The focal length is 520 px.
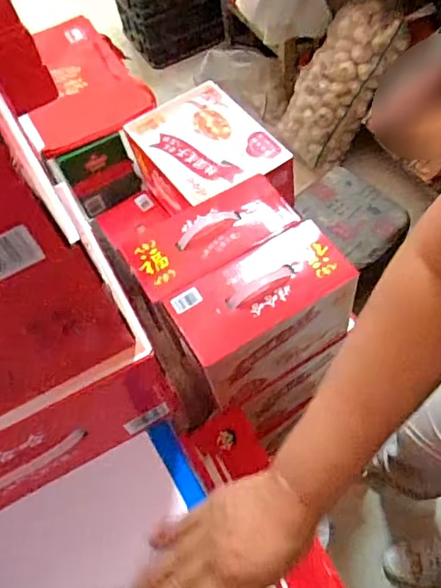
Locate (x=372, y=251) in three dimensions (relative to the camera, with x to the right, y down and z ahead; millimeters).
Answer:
(363, -101, 1219)

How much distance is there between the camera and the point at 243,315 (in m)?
0.758

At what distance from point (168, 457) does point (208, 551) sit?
0.103 m

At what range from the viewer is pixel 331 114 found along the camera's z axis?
156.6 cm

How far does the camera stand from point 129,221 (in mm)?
1159

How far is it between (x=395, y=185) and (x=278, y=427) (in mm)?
719

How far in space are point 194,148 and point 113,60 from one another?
0.388 metres

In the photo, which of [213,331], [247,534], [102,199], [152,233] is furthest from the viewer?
[102,199]

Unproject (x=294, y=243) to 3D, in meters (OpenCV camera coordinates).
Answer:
(0.119, -0.079, 0.823)

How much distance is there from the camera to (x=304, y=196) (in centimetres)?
132.9

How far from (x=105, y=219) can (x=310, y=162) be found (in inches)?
30.26

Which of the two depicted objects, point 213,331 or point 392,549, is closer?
point 213,331

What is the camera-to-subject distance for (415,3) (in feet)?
5.526

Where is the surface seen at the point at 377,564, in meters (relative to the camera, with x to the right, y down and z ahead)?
(0.349, 0.600, 1.112)

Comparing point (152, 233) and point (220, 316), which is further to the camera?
point (152, 233)

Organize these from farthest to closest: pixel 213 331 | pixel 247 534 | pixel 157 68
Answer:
pixel 157 68 > pixel 213 331 > pixel 247 534

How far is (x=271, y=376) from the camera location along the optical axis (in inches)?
35.47

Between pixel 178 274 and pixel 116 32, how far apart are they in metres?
1.810

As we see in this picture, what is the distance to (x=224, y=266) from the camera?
2.661ft

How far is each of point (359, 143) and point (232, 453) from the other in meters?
1.138

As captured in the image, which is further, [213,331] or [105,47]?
[105,47]

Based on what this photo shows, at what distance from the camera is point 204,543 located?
1.337 feet

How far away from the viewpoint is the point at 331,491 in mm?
379
